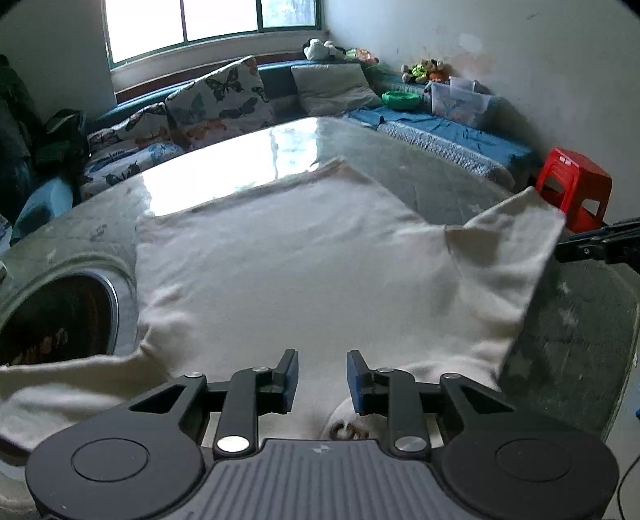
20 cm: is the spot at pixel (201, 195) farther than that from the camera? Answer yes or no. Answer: Yes.
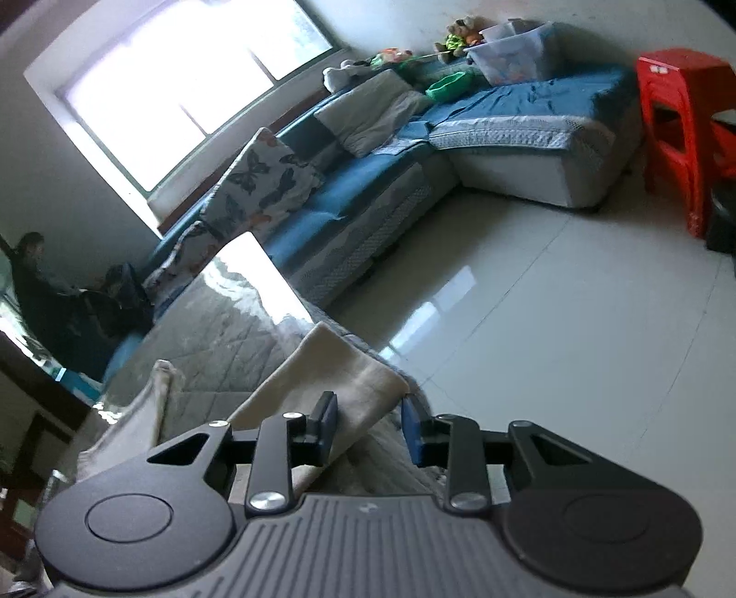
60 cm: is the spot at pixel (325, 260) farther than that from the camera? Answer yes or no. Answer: Yes.
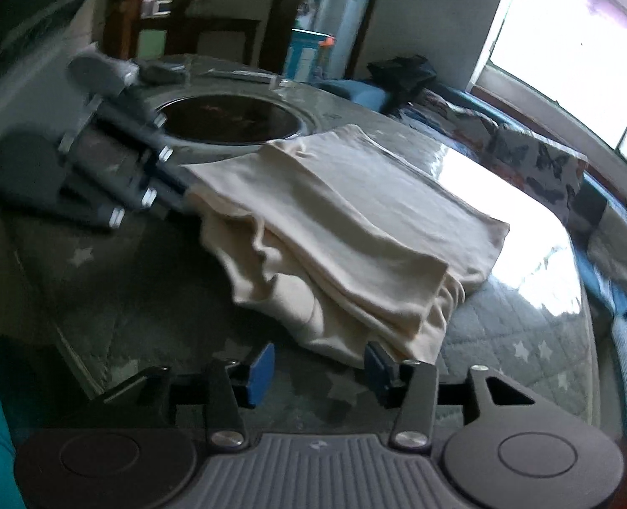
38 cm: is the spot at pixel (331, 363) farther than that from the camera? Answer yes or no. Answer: No.
